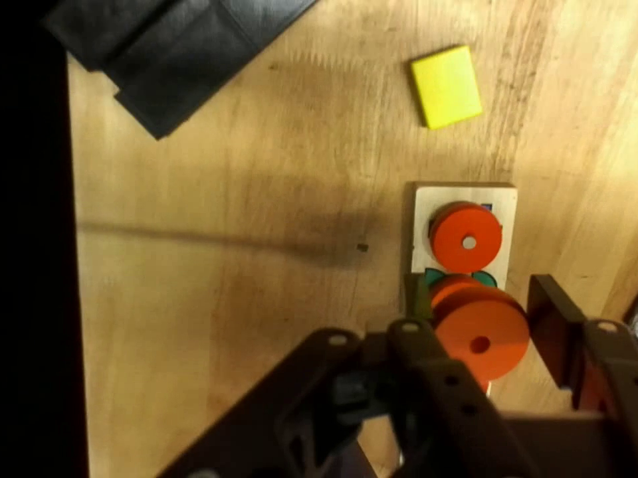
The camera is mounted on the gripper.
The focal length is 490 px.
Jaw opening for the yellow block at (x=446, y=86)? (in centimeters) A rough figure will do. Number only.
3
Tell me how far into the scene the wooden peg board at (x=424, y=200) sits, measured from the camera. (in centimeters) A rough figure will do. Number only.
25
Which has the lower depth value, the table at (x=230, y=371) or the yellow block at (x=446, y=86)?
yellow block
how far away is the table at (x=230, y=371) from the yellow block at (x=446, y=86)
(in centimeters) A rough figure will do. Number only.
20
